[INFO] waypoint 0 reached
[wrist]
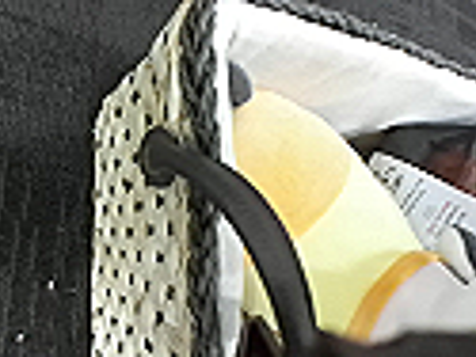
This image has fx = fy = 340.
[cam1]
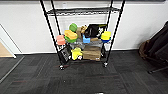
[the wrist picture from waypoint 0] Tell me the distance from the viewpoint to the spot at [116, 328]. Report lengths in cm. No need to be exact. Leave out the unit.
21
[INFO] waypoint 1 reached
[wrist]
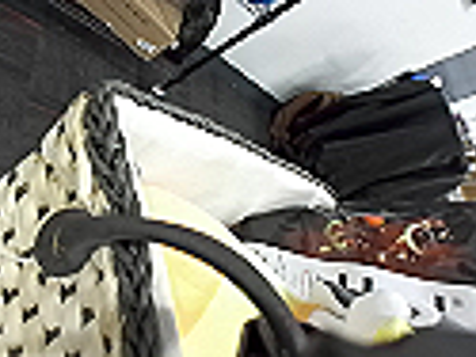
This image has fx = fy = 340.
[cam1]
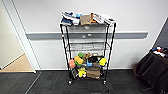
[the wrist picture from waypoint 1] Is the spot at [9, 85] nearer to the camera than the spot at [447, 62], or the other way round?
spot at [9, 85]
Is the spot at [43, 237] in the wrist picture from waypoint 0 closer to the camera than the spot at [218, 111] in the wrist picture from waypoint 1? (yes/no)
Yes.
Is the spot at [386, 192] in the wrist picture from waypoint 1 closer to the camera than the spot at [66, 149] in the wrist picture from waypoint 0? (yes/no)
No.
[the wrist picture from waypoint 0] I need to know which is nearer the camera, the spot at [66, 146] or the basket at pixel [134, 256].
basket at pixel [134, 256]
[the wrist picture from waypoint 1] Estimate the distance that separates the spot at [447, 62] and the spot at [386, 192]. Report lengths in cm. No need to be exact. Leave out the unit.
103
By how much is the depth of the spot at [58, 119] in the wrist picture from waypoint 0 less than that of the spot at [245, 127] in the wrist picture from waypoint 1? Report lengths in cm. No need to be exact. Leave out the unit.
164
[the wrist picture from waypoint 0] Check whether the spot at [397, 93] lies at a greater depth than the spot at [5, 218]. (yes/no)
Yes.
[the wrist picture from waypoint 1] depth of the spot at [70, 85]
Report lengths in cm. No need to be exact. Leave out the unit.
111
